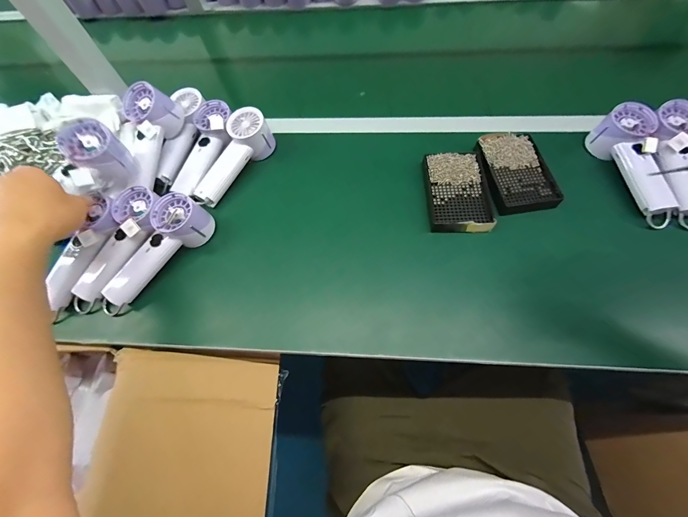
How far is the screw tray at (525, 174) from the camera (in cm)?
47.3
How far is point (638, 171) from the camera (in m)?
0.415
